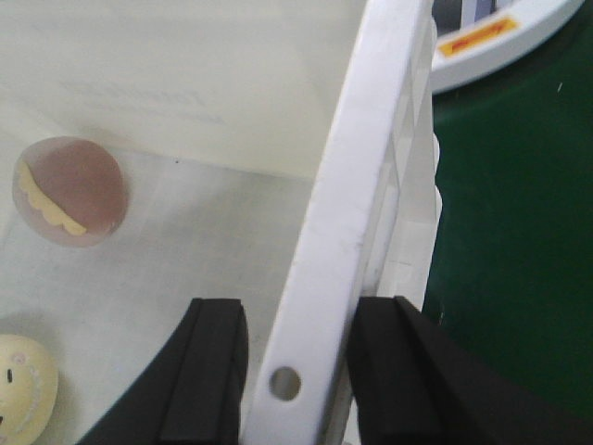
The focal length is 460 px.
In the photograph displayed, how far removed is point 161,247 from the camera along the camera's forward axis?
14.50 inches

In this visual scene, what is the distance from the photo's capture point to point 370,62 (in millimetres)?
118

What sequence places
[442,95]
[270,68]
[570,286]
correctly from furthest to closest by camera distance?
[442,95], [570,286], [270,68]

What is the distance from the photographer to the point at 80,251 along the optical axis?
398 mm

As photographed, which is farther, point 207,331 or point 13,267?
point 13,267

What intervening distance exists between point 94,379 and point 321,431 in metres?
0.312

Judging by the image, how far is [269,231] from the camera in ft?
1.180

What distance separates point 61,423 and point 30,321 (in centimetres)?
9.2

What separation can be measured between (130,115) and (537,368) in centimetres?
34.2

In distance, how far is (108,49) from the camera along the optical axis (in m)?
0.241

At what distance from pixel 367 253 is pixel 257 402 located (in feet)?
0.133

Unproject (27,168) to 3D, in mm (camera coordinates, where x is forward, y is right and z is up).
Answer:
(336, -196, 30)

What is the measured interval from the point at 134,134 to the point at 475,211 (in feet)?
0.962

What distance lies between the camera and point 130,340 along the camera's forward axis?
34.8 centimetres

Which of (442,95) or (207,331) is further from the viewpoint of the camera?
(442,95)

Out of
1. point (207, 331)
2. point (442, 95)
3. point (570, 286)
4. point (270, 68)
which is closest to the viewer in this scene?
point (207, 331)

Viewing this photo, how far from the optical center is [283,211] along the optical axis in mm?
365

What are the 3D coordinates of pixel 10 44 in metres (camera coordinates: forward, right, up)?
(0.268, -0.166, 0.096)

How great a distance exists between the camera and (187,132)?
34.1 centimetres

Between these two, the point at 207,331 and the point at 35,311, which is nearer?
the point at 207,331

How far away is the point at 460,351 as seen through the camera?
3.33 inches

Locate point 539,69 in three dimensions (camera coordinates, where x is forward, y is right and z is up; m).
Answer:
(0.468, 0.244, 0.140)

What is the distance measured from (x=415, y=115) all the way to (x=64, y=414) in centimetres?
33.6
